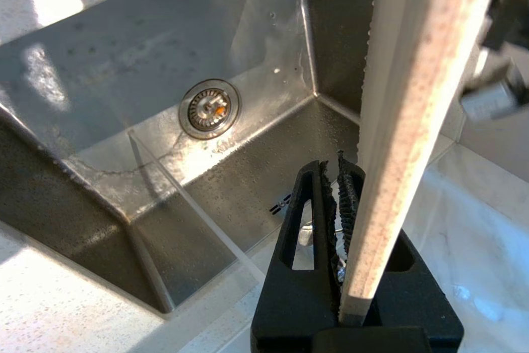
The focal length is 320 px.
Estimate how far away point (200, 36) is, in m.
0.499
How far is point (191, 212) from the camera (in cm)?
60.0
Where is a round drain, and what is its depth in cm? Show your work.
Pixel: (208, 110)
Edge pixels: (191, 136), (226, 82)
Apparent span = sqrt((226 - 191)^2 + (136 - 82)^2) = 64 px
Real span: about 11.8 cm
Distance from the camera = focal length * real span / apparent span = 320 * 11.8 / 64 = 59.0 cm
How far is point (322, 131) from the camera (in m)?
0.690
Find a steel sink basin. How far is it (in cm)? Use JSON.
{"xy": [90, 79], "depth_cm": 43.8}
